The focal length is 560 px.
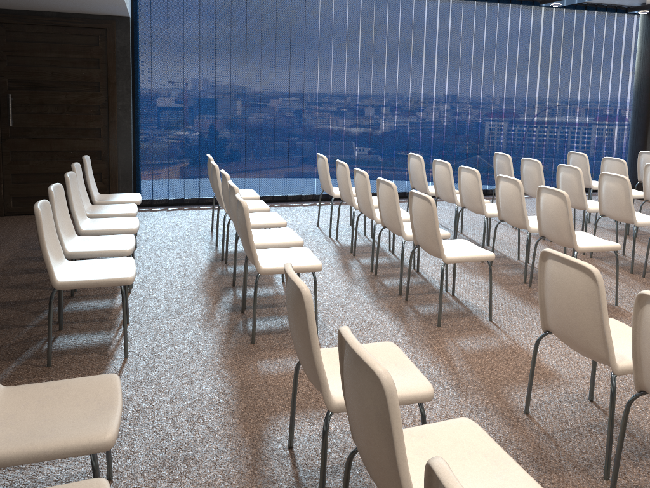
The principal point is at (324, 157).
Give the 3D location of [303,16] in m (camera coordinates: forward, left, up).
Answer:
(7.74, 0.30, 1.97)

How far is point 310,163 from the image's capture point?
8005 mm

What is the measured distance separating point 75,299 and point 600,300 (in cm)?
356

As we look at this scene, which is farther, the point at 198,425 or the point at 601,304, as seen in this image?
the point at 198,425

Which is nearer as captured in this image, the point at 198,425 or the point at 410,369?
the point at 410,369

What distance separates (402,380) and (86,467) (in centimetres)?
137

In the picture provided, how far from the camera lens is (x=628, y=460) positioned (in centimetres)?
246

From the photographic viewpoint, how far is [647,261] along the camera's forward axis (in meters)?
5.53

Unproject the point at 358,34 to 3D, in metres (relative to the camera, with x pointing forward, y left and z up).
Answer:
(8.02, -0.49, 1.78)

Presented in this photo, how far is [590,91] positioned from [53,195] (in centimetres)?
844

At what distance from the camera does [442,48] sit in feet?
27.5

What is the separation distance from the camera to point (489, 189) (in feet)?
29.2

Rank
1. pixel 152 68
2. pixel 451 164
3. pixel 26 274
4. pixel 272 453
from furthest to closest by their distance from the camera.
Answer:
pixel 451 164 > pixel 152 68 > pixel 26 274 > pixel 272 453

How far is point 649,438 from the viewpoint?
2.62 m

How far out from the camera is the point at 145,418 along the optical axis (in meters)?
2.68

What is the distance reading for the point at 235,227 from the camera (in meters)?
4.17

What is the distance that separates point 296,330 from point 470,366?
1.65 metres

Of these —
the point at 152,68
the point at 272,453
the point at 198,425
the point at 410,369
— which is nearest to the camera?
the point at 410,369

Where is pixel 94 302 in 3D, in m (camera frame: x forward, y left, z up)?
(4.10, 1.70, -1.07)

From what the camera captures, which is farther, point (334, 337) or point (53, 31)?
point (53, 31)

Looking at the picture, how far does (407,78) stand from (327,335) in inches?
210

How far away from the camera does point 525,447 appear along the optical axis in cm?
253

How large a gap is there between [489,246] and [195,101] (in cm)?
416
